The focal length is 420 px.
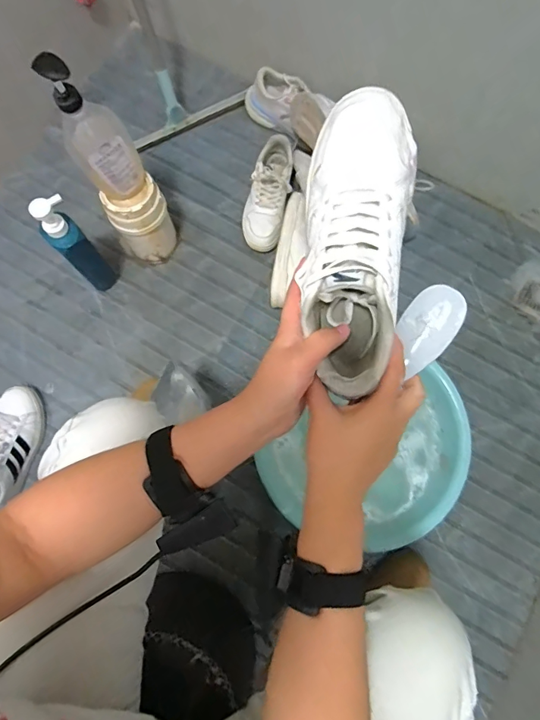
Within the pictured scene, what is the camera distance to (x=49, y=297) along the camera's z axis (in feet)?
2.959

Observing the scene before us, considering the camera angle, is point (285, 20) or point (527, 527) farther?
point (285, 20)

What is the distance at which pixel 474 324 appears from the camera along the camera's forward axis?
921 millimetres

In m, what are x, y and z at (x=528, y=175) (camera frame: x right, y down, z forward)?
(0.538, -0.383, 0.864)

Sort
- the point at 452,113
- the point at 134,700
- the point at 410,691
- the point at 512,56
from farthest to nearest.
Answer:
the point at 452,113 → the point at 512,56 → the point at 134,700 → the point at 410,691

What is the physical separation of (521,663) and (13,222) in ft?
4.455

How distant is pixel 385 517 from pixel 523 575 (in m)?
0.299

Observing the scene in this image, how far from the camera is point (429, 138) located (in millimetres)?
911

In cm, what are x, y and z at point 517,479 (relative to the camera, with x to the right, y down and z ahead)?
(50.8, 24.6, 85.3)

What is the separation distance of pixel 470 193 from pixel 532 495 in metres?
0.668

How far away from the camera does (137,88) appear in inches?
40.50

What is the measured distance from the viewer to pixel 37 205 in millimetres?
667

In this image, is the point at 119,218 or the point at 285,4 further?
the point at 285,4

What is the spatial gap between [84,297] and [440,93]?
2.829ft

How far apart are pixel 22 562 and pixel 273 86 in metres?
0.984

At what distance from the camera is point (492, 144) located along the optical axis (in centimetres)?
84.8

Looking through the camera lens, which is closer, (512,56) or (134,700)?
(134,700)

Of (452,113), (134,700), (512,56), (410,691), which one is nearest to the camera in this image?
(410,691)

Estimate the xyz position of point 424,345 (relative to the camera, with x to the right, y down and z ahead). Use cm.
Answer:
(14.6, -1.4, 39.2)

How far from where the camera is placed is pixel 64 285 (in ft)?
2.967

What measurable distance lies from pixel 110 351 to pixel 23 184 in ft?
1.444

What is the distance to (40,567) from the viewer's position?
32.4 centimetres

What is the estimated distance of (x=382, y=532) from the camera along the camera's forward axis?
740 millimetres
